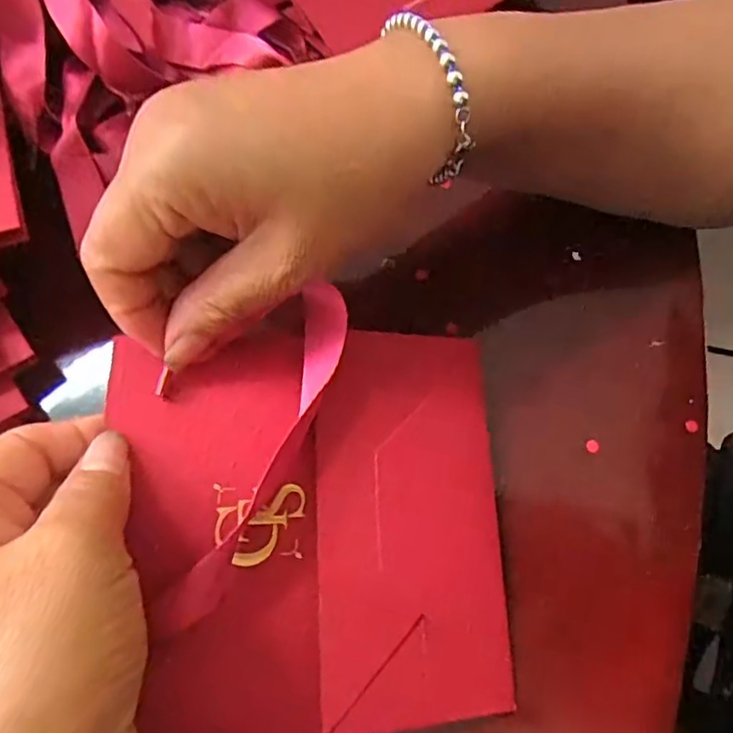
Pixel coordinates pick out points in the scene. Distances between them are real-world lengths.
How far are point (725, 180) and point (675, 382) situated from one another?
0.283ft

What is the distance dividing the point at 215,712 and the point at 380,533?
7.6 cm

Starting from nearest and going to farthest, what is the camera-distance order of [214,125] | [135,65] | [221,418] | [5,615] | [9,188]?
1. [5,615]
2. [214,125]
3. [221,418]
4. [9,188]
5. [135,65]

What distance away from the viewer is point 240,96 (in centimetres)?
17.1

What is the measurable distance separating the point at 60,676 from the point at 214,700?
3.17 inches

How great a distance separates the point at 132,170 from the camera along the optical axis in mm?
173

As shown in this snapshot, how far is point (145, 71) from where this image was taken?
0.28 m

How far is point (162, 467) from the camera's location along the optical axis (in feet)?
0.68

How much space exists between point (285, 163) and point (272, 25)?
200 millimetres

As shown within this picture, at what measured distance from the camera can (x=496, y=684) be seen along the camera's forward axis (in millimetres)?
203

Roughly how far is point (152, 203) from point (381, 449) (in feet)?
0.36

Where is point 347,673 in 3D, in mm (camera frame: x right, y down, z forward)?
(-6, 100, 193)

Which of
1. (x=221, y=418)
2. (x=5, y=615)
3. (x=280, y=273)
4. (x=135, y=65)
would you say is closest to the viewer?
(x=5, y=615)

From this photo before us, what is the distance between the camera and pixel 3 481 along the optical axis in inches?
6.82

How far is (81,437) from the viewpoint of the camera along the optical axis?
202 mm

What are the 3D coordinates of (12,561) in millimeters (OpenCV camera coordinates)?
(-78, 44, 139)

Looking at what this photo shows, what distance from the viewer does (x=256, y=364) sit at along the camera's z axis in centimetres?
22.6

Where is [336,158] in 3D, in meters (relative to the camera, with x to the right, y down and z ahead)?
(-0.008, -0.059, 0.174)

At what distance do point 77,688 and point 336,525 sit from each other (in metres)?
0.10

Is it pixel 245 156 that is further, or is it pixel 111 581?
pixel 245 156

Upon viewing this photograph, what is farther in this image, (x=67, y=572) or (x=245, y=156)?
(x=245, y=156)

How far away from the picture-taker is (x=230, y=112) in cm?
17.0

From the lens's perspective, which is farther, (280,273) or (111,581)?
(280,273)
